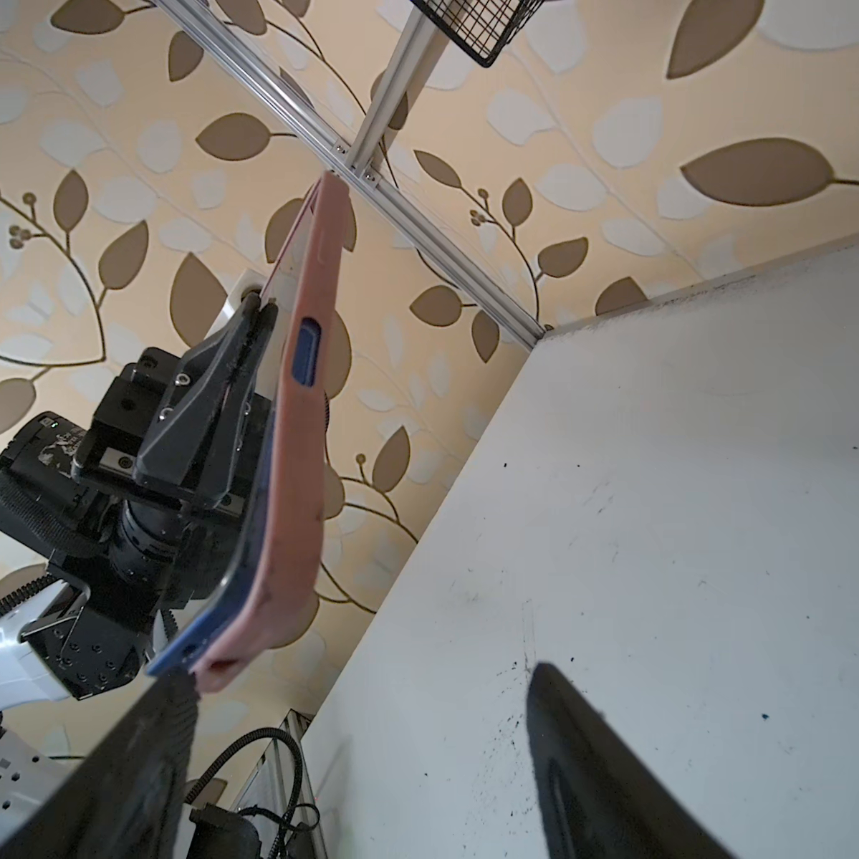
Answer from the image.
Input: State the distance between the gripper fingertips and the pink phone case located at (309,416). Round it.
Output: 2 inches
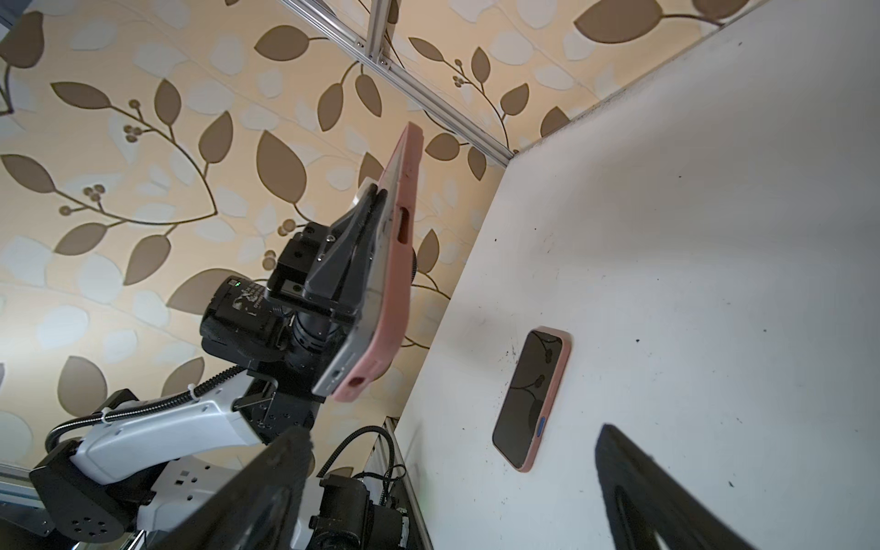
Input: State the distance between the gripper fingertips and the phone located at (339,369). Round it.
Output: 2 inches
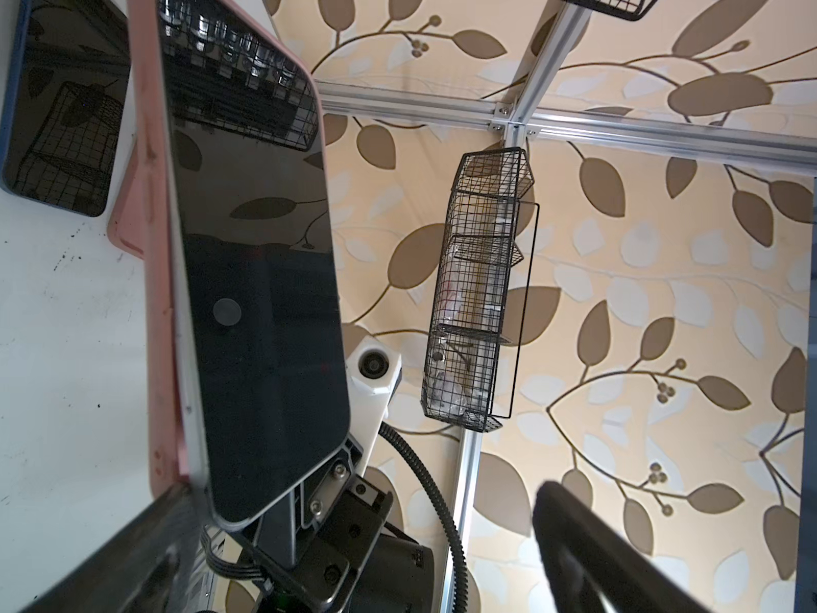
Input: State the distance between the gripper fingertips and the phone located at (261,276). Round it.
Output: 3 inches
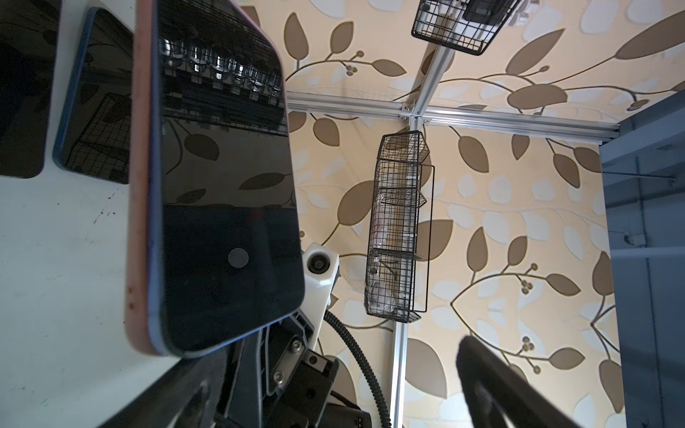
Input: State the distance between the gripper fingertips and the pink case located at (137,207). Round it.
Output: 3 inches
